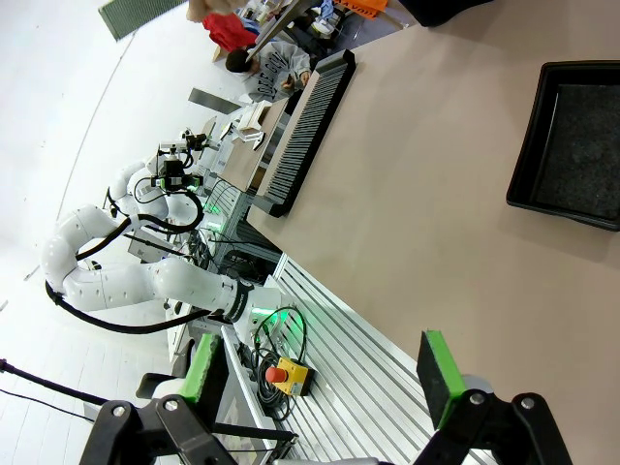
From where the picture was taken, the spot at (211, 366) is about 120 millimeters away.
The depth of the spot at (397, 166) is 561 millimeters.
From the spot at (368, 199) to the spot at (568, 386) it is 443 millimeters.
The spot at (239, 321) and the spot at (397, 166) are 680 millimeters apart.
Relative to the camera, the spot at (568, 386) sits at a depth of 227 millimeters.
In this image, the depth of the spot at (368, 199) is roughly 602 millimeters.
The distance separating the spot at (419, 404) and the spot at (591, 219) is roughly 417 millimeters.
